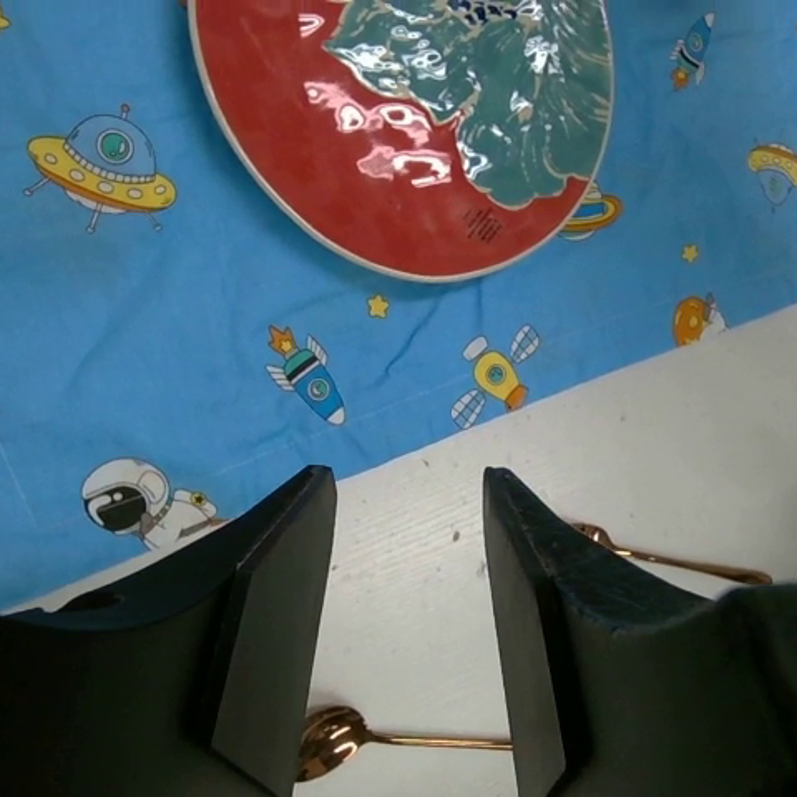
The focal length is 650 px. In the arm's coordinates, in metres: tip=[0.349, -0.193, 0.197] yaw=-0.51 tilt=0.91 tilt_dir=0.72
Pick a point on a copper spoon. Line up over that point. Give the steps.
Copper spoon: pixel (334, 731)
Going straight down, the gripper lands at: (272, 424)
Gap right in the picture ≈ 0.028 m
Gap up in the picture ≈ -0.160 m
Picture right, in the arm's axes = (cos(yaw), sin(yaw)) = (cos(-0.51), sin(-0.51)) = (0.873, -0.488)
Picture up, in the arm's axes = (-sin(yaw), cos(yaw)) = (0.488, 0.873)
Move = gap right × picture right + gap up × picture up = 0.028 × (0.873, -0.488) + (-0.160) × (0.488, 0.873) = (-0.054, -0.153) m
Goal = tip + move = (0.349, -0.193) + (-0.054, -0.153) = (0.295, -0.346) m
Distance to move = √((-0.054)² + (-0.153)²) = 0.162 m
Lined up to begin with (within 0.02 m)? 0.162 ≥ 0.02, so no
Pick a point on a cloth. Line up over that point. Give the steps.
Cloth: pixel (113, 377)
Going straight down, the gripper lands at: (272, 424)
Gap right in the picture ≈ -0.069 m
Gap up in the picture ≈ 0.023 m
Picture right, in the arm's axes = (cos(yaw), sin(yaw)) = (cos(-0.51), sin(-0.51)) = (0.873, -0.488)
Picture up, in the arm's axes = (-sin(yaw), cos(yaw)) = (0.488, 0.873)
Move = gap right × picture right + gap up × picture up = -0.069 × (0.873, -0.488) + 0.023 × (0.488, 0.873) = (-0.049, 0.054) m
Goal = tip + move = (0.349, -0.193) + (-0.049, 0.054) = (0.300, -0.139) m
Distance to move = √((-0.049)² + 0.054²) = 0.073 m
Lined up to begin with (within 0.02 m)? 0.073 ≥ 0.02, so no
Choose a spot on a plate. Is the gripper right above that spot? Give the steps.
Plate: pixel (430, 133)
Going straight down, the gripper lands at: (272, 424)
Gap right in the picture ≈ 0.077 m
Gap up in the picture ≈ 0.144 m
Picture right, in the arm's axes = (cos(yaw), sin(yaw)) = (cos(-0.51), sin(-0.51)) = (0.873, -0.488)
Picture up, in the arm's axes = (-sin(yaw), cos(yaw)) = (0.488, 0.873)
Move = gap right × picture right + gap up × picture up = 0.077 × (0.873, -0.488) + 0.144 × (0.488, 0.873) = (0.137, 0.088) m
Goal = tip + move = (0.349, -0.193) + (0.137, 0.088) = (0.486, -0.105) m
Distance to move = √(0.137² + 0.088²) = 0.163 m
Lined up (within 0.02 m)? 0.163 ≥ 0.02, so no
